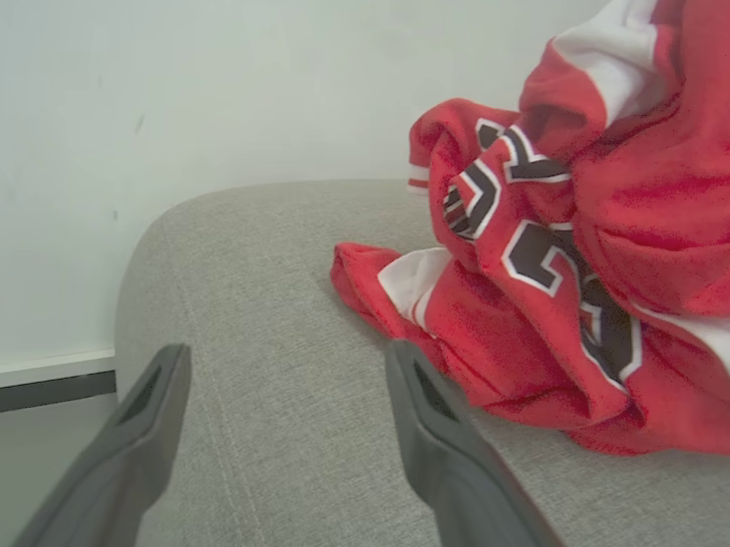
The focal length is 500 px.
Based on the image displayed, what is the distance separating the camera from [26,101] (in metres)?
0.389

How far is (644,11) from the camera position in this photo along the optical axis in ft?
0.598

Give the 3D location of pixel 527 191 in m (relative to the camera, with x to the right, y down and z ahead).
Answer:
(0.060, -0.030, 0.194)

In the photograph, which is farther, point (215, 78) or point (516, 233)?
point (215, 78)

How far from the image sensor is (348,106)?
0.538m

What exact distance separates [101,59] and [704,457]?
483 mm

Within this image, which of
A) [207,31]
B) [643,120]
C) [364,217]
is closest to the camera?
[643,120]

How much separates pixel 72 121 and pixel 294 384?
0.349m

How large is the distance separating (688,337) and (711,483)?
0.076 meters

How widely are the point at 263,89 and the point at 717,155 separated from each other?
1.353ft

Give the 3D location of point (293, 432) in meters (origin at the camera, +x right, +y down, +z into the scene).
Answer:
(-0.031, 0.069, 0.207)

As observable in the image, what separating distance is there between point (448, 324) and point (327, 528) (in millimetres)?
92

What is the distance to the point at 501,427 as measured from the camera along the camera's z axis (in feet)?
0.677

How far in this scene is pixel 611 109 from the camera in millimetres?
178

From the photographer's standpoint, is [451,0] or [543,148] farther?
[451,0]

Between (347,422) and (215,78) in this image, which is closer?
(347,422)

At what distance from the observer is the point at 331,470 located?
0.192 m

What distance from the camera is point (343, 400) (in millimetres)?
217

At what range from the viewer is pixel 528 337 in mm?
185

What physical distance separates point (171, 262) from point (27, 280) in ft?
0.867

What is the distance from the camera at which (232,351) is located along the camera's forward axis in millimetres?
248

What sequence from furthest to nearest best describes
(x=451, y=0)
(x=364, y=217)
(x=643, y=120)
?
(x=451, y=0) → (x=364, y=217) → (x=643, y=120)

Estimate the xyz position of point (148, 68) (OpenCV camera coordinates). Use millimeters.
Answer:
(-190, -182, 423)
